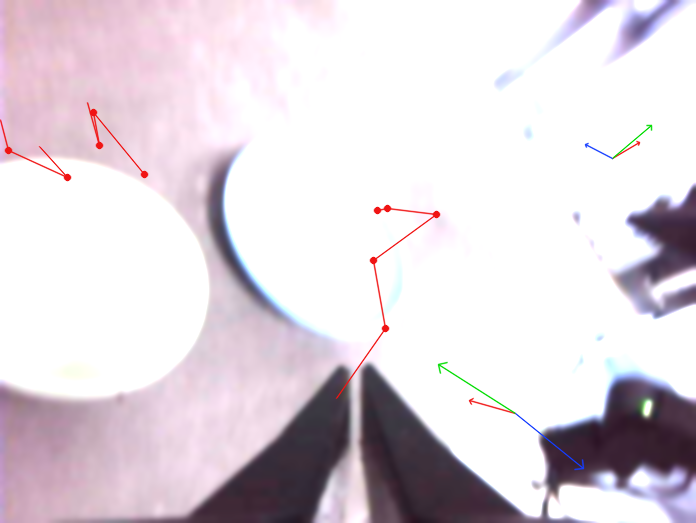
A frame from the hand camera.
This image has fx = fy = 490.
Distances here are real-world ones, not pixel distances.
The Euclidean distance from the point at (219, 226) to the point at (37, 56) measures 181 millimeters.
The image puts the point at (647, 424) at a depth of 451 millimeters.
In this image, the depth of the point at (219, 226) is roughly 406 millimeters.
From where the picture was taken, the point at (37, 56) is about 370 millimeters away.
